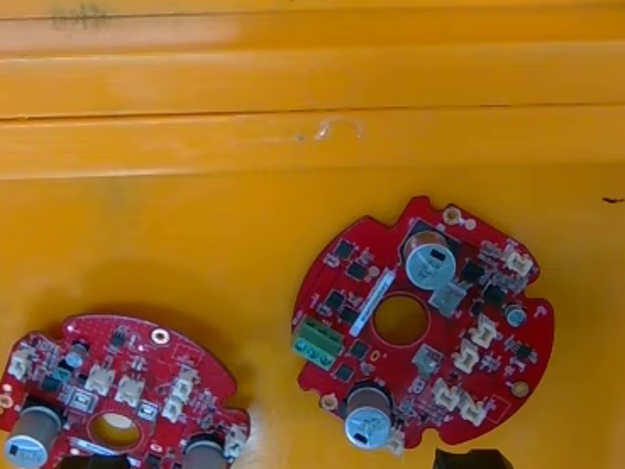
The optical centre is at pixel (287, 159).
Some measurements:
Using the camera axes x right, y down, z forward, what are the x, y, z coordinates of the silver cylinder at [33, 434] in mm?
(-89, 96, 232)
